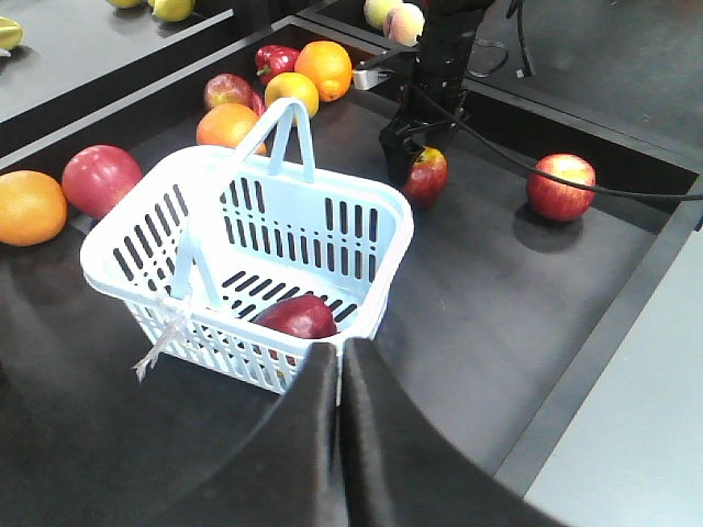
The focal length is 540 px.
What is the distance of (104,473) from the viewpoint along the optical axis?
0.49m

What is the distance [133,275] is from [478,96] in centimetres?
53.2

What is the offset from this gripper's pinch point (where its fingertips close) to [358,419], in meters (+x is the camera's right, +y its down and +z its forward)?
(0.003, -0.001, -0.034)

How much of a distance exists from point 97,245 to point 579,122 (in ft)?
1.97

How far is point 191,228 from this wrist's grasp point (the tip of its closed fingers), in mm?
282

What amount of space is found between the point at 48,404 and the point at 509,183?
0.61 m

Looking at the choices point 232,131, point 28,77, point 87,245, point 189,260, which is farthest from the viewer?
point 28,77

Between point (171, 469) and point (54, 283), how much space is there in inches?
11.47

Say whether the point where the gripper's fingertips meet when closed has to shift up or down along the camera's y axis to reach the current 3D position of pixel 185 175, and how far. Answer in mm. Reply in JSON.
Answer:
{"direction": "up", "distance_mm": 98}

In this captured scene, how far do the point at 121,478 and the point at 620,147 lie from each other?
66.5cm

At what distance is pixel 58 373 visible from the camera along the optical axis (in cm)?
56.9

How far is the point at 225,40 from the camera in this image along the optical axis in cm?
99.7

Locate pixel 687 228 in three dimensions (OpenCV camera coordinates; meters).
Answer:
(0.362, -0.010, 0.566)

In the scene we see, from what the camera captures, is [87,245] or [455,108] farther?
[455,108]

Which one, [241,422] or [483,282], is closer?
[241,422]

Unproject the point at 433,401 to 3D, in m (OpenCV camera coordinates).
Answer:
(0.092, 0.159, 0.529)

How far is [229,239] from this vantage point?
0.65 m

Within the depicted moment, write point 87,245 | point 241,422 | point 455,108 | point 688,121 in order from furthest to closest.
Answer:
point 688,121 > point 455,108 > point 241,422 > point 87,245

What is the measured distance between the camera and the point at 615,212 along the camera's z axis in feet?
2.26

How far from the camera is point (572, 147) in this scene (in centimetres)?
72.3

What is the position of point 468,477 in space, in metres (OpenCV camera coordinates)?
(0.016, 0.030, 0.068)

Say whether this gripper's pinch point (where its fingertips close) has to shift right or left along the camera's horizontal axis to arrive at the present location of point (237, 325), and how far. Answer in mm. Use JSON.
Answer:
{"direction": "left", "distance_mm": 79}

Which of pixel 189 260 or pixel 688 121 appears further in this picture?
pixel 688 121

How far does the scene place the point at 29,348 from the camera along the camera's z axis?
0.59 m

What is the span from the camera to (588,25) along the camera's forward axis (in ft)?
3.39

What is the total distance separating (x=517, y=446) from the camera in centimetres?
42.7

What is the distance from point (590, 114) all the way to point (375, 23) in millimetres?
483
